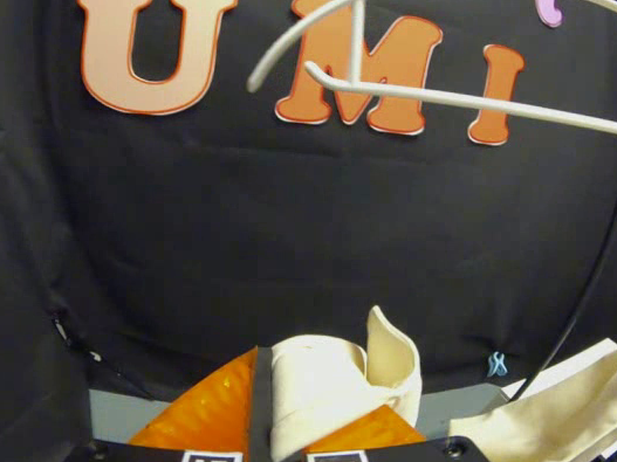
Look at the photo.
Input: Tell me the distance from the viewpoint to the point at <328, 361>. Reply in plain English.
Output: Maybe 0.131 meters.
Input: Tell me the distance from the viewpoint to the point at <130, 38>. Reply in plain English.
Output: Maybe 0.591 meters.
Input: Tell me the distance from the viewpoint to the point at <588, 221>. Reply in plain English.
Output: Maybe 1.177 meters.
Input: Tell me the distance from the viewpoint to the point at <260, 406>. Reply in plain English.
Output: Maybe 0.105 meters.
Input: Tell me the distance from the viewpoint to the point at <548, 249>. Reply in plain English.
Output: Maybe 1.247 meters.
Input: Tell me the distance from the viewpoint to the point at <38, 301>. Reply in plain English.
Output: Maybe 0.796 meters.
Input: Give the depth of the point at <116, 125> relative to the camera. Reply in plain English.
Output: 0.681 meters, roughly.
